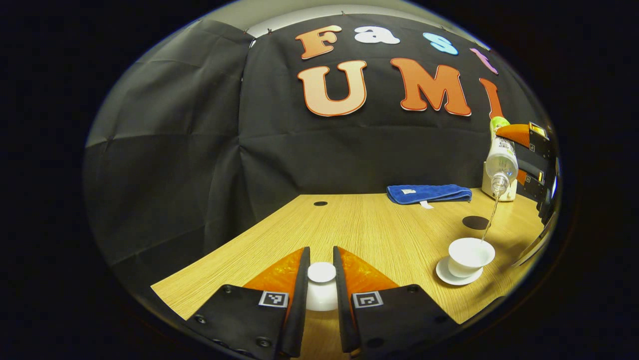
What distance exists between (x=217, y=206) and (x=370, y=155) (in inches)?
27.11

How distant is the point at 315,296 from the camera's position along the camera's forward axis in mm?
80

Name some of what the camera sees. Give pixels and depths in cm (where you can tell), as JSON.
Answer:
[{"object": "teacup", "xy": [469, 256]}, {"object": "table", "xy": [379, 235], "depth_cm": 35.5}]

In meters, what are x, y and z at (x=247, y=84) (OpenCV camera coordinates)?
(-0.377, -0.583, 0.622)

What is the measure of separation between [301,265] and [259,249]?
242 mm

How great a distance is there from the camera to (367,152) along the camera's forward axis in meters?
0.662

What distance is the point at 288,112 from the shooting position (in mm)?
674

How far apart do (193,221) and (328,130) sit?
27.45 inches

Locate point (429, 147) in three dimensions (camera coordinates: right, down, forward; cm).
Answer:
(47.3, -17.6, 55.5)

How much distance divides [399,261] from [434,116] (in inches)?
25.85

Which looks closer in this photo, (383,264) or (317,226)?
(383,264)

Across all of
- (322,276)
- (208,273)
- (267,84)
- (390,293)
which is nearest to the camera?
(390,293)

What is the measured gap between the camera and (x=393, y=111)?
56.8cm

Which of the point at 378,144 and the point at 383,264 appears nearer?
the point at 383,264

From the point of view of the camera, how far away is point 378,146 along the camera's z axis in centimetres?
64.0

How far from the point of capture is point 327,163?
0.718 m

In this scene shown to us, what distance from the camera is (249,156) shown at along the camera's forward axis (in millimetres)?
715

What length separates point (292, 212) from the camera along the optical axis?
567mm
